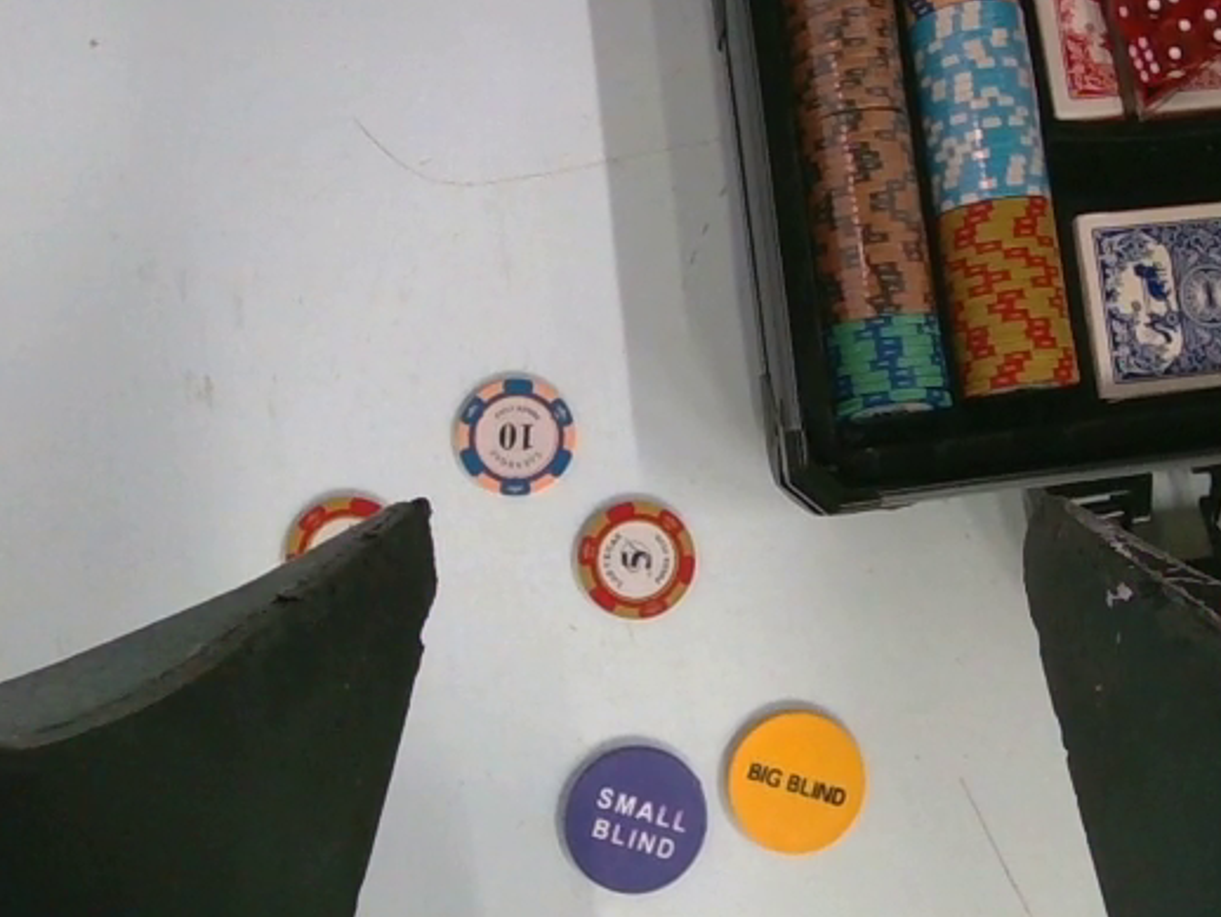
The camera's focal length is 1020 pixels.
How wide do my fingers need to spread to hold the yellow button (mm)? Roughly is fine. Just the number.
47
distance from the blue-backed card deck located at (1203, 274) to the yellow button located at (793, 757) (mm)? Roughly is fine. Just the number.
220
